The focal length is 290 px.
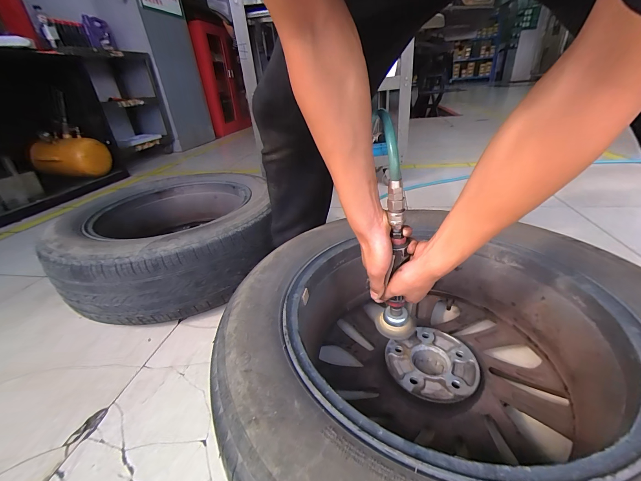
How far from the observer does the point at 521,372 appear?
49.6 cm

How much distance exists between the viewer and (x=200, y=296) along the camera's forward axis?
67.1cm

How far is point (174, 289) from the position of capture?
2.076 ft

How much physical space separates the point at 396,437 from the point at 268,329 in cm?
19.5

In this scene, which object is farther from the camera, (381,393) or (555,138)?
(381,393)

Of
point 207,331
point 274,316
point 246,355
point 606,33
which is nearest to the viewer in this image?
point 606,33

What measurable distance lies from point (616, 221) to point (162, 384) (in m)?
1.532

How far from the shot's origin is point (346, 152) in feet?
1.167

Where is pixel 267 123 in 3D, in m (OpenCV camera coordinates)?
(-0.087, -0.191, 0.468)

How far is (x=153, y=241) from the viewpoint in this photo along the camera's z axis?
61.8 cm

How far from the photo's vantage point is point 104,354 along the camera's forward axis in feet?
2.055

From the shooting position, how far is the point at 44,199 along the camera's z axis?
126.0 cm

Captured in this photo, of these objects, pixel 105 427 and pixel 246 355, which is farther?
pixel 105 427

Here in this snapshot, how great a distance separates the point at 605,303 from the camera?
1.317 ft

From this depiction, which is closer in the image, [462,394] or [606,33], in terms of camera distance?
[606,33]

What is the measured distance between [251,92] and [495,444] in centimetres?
132.3

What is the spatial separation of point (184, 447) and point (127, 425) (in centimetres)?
11.5

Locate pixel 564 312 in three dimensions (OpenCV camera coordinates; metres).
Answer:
(0.389, 0.114, 0.460)

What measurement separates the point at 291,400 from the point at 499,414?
1.145 feet

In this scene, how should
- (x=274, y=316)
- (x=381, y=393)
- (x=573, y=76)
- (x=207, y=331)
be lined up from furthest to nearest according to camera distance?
(x=207, y=331), (x=381, y=393), (x=274, y=316), (x=573, y=76)

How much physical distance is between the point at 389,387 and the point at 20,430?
0.632 metres

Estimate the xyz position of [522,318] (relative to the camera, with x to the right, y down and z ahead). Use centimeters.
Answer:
(38.0, 14.7, 54.2)

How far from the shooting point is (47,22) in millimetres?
1752
